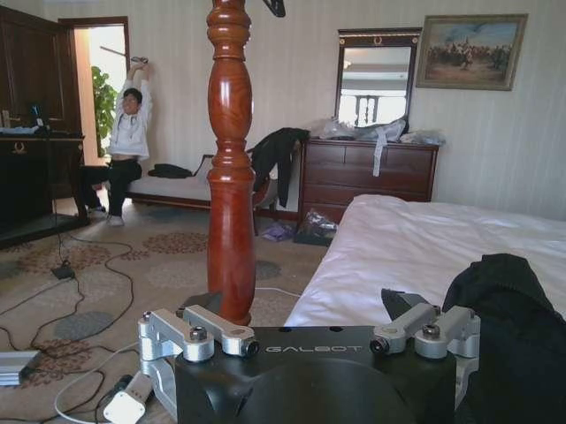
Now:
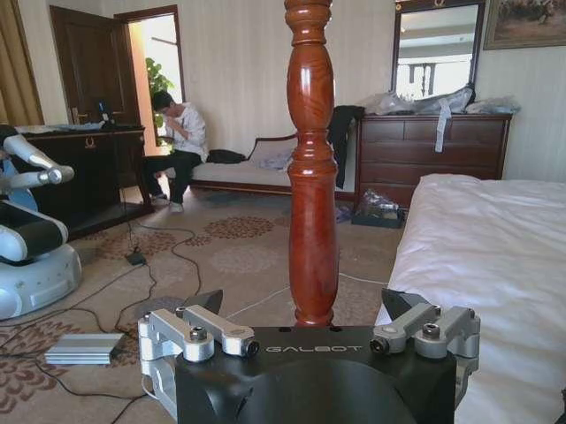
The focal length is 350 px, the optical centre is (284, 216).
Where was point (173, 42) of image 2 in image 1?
[122, 53]
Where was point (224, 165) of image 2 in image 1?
[168, 180]
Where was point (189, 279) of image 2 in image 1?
[121, 294]
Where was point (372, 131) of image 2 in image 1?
[316, 153]
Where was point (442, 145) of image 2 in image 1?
[379, 170]
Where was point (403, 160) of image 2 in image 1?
[344, 182]
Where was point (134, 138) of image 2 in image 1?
[72, 146]
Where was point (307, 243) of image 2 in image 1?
[224, 247]
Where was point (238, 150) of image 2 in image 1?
[184, 166]
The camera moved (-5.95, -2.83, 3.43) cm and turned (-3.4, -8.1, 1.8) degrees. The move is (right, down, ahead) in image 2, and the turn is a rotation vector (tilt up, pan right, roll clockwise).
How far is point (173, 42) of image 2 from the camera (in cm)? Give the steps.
In image 1: (122, 53)
Lens distortion: small
Corrected for the turn = (122, 53) rotated by (3.4, 8.1, -1.8) degrees = (170, 41)
Disparity in x = 170 - 173 = -3 px, too small to triangulate
Depth ≈ 422.6 cm
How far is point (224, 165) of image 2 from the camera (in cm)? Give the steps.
In image 1: (168, 180)
Lens distortion: small
Corrected for the turn = (168, 180) rotated by (3.4, 8.1, -1.8) degrees = (219, 163)
Disparity in x = 219 - 224 = -5 px, too small to triangulate
Depth ≈ 360.3 cm
